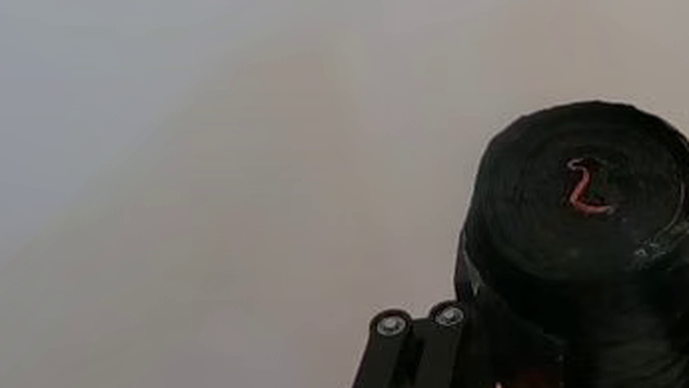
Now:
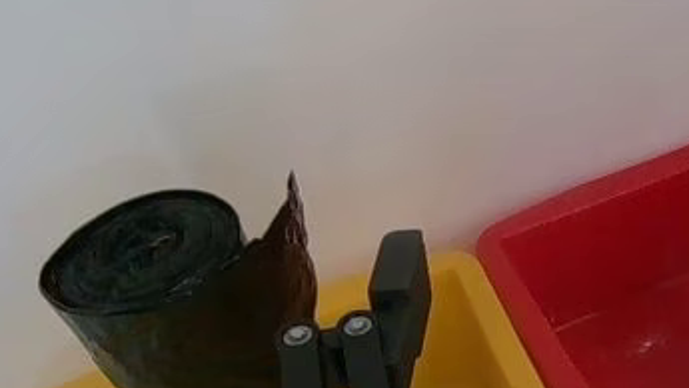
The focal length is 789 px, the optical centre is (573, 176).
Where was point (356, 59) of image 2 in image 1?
out of view
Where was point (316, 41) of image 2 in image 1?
out of view
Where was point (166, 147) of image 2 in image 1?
out of view
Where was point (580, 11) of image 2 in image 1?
out of view
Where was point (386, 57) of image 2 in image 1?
out of view
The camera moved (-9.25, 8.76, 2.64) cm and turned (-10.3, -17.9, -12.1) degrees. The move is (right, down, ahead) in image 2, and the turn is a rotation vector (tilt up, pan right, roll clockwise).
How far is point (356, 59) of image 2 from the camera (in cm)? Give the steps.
Match in image 1: out of view, so can't triangulate
Estimated depth ≈ 28.0 cm
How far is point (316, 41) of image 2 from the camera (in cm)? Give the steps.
Match in image 1: out of view, so can't triangulate
Estimated depth ≈ 27.0 cm
